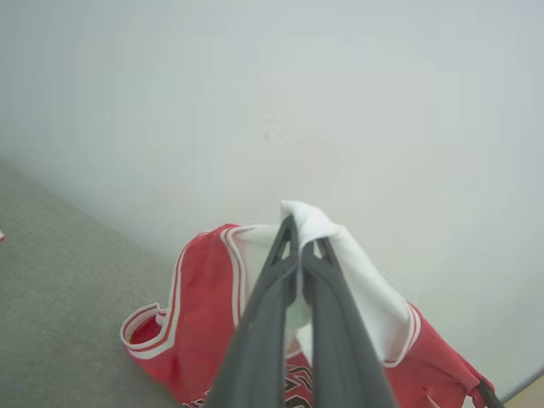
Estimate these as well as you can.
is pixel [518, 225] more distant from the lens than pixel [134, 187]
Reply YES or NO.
YES.
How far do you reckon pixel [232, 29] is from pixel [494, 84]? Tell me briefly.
Approximately 574 millimeters.
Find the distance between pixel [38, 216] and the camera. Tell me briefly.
360 millimeters, roughly.
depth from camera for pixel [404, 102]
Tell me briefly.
It's about 577 millimeters away.
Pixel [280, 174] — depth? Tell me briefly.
Maybe 596 millimeters.
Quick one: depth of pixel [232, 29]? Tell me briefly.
Maybe 505 millimeters.
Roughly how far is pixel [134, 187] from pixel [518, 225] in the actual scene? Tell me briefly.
It's about 985 millimeters.
